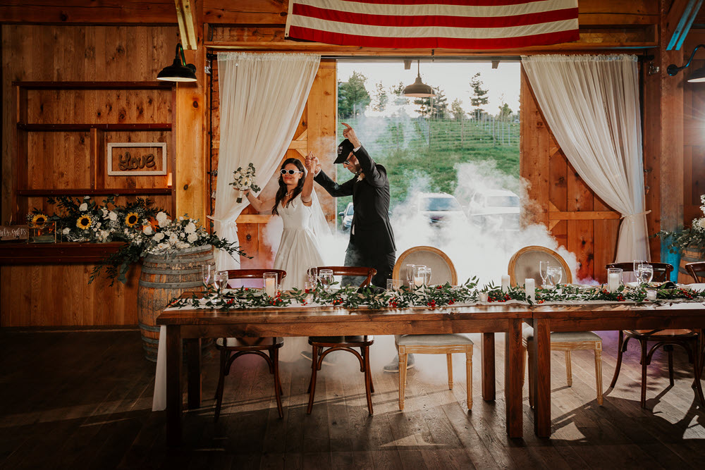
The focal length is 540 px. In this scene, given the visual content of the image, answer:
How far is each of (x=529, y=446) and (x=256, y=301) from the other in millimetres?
1605

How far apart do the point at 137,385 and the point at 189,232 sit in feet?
3.96

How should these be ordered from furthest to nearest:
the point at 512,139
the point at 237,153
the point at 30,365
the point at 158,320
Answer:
the point at 512,139
the point at 237,153
the point at 30,365
the point at 158,320

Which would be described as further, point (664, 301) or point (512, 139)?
point (512, 139)

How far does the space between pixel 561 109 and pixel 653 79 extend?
0.98 m

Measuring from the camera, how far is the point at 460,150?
696cm

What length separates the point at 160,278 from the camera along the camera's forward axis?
4.16 m

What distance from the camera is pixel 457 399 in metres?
3.39

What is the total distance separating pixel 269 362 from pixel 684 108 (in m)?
5.10

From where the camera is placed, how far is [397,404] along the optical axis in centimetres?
334

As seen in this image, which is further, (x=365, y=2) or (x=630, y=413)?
(x=365, y=2)

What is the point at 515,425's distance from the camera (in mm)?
2840

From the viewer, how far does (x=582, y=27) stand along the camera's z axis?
17.7 feet

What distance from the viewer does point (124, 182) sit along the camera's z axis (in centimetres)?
560

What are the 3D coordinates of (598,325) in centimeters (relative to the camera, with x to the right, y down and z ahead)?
(130, 48, 285)

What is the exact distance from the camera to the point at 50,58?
550 cm

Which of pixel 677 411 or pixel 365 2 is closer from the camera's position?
pixel 677 411

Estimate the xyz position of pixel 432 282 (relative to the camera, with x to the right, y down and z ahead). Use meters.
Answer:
(0.57, 0.34, 3.87)

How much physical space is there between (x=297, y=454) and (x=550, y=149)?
4.21m

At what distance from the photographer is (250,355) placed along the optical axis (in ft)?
14.5

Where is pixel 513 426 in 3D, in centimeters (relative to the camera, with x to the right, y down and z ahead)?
(85, 101, 284)

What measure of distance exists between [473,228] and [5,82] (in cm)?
507

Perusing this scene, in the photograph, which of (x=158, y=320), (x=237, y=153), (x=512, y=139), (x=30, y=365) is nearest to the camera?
(x=158, y=320)
